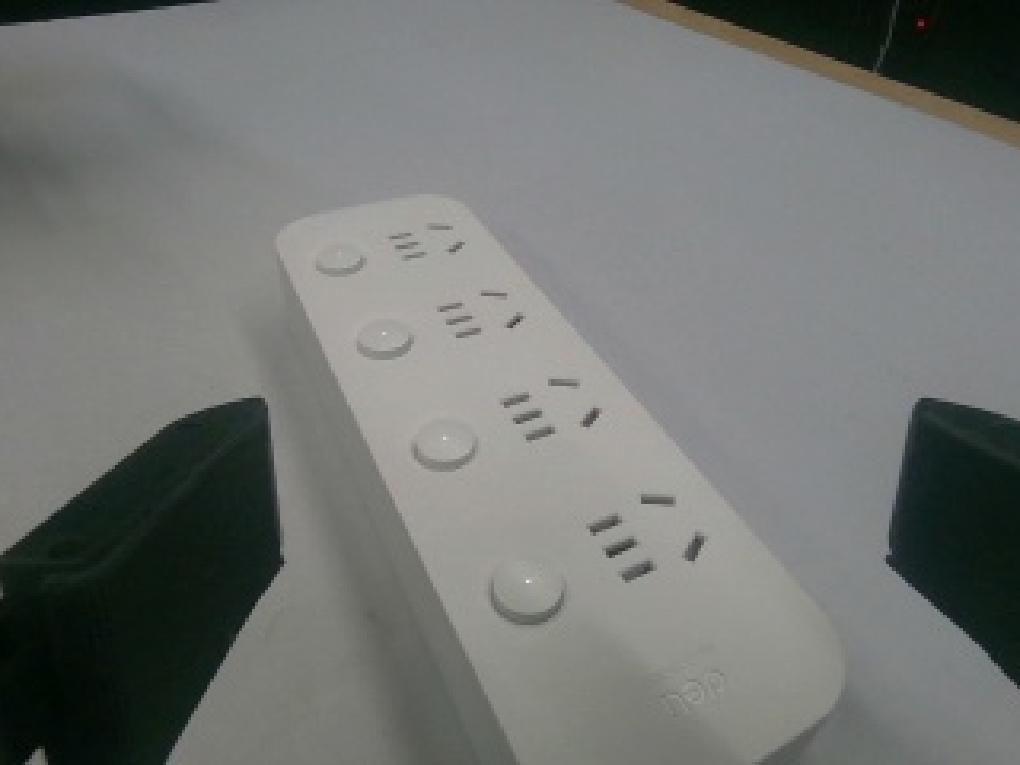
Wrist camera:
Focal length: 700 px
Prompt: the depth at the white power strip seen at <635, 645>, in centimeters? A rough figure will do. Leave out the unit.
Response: 13

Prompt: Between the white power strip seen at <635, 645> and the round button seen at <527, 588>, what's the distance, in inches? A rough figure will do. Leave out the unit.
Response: 1

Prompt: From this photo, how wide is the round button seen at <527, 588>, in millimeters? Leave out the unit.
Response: 14

